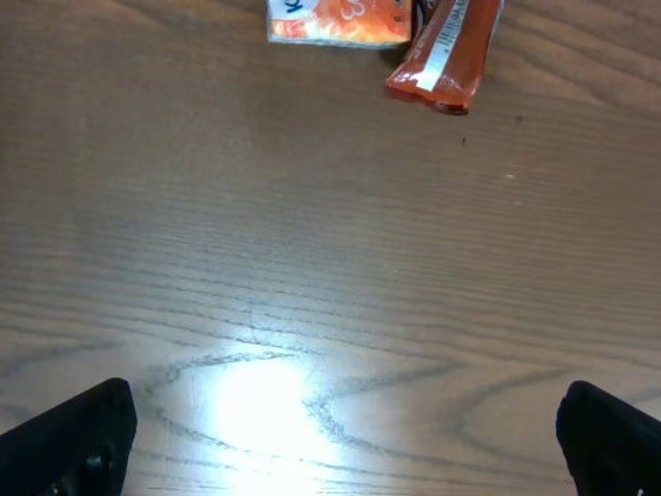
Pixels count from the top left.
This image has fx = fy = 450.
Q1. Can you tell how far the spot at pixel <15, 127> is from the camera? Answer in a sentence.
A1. The distance between the lens and the spot at pixel <15, 127> is 24 centimeters.

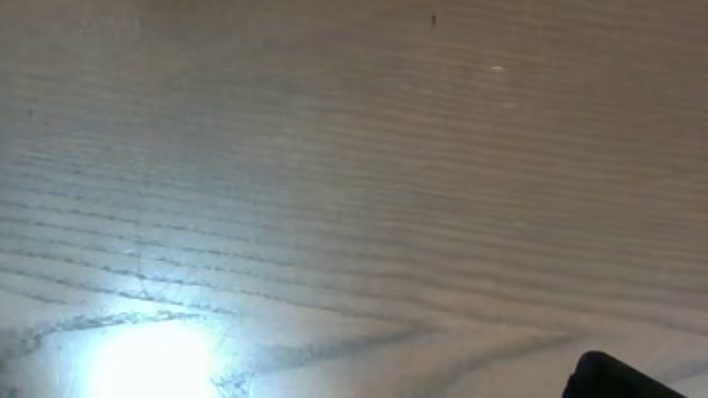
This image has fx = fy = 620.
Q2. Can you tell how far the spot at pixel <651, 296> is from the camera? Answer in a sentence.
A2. The distance between the lens and the spot at pixel <651, 296> is 34 centimeters.

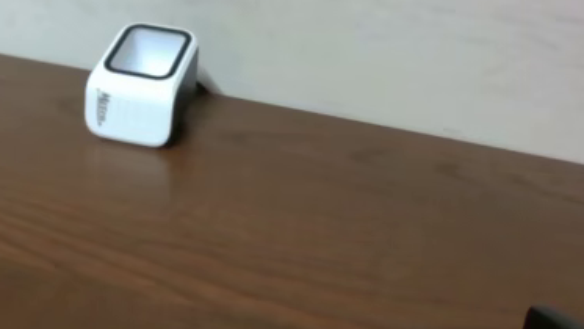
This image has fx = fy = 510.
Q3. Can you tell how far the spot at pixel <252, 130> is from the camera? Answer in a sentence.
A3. The distance between the lens and the spot at pixel <252, 130> is 55 centimeters.

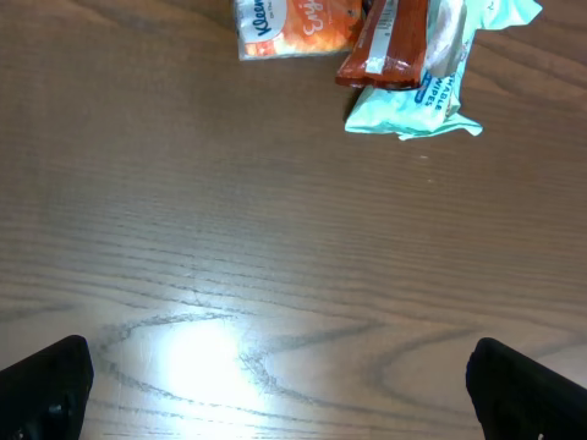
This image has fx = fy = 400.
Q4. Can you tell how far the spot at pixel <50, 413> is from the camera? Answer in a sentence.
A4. The distance between the lens and the spot at pixel <50, 413> is 8 centimeters.

